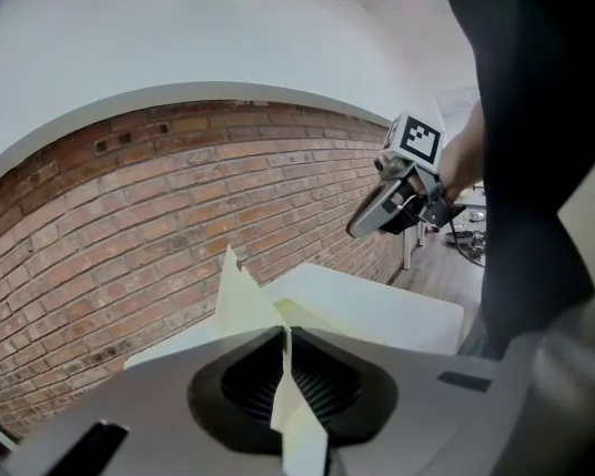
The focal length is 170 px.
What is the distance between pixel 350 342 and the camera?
8.1 centimetres

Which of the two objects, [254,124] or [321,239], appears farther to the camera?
[321,239]

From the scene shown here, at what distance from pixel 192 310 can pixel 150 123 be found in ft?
2.03

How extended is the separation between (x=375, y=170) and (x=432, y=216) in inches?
43.99

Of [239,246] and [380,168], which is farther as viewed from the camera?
[239,246]

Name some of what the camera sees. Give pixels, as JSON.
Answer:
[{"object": "thin yellow sheet", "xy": [244, 303]}]

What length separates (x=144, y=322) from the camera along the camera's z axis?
0.37m

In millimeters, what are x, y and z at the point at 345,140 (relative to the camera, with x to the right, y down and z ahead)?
(291, -575, 912)

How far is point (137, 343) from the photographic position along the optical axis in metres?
0.35

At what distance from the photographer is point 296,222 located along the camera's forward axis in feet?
2.39

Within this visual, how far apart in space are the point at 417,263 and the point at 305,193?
178.9 cm

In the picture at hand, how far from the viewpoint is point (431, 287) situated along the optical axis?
53.31 inches

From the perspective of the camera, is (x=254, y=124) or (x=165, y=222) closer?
(x=165, y=222)

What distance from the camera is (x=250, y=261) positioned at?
0.60 meters

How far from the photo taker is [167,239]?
1.368ft

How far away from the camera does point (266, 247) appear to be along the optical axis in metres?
0.64

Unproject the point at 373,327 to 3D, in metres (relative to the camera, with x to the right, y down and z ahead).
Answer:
(0.187, 0.214, 0.360)

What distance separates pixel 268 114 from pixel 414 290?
1.77m
